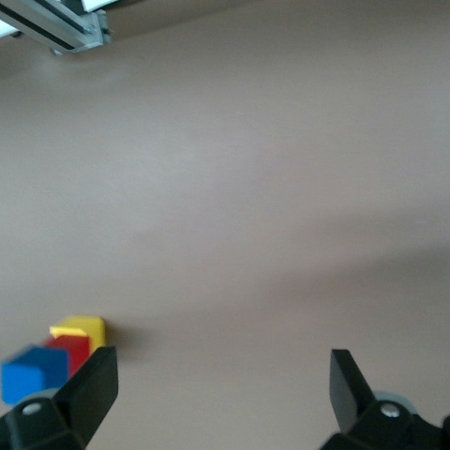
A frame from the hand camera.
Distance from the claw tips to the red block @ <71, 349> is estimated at 38.4cm.
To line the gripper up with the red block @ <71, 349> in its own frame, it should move 21.8cm to the left and 13.2cm down.
